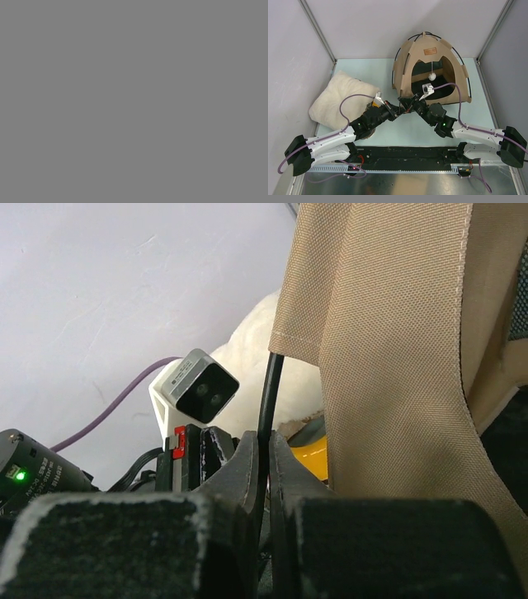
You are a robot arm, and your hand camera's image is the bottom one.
the camera and the spot at (60, 240) more than 36 cm apart?

Yes

Estimate depth: the spot at (80, 261). (Unit: cm) Roughly is fine.

Maybe 57 cm.

I'm trying to figure out how much farther back the spot at (115, 262) is than the spot at (298, 464). Any idea? (Unit: cm) Roughly is fine.

Approximately 49 cm.

For my depth test, please say which of the thin black pole at (270, 389) and the spot at (231, 478) is the farther object.

That's the thin black pole at (270, 389).

What's nearer the camera in this picture, the spot at (172, 276) or the spot at (41, 485)?

Going with the spot at (41, 485).

dist the spot at (115, 262) to the spot at (172, 276)? (Unit: cm) Roughly is fine.

Straight line: 11 cm.

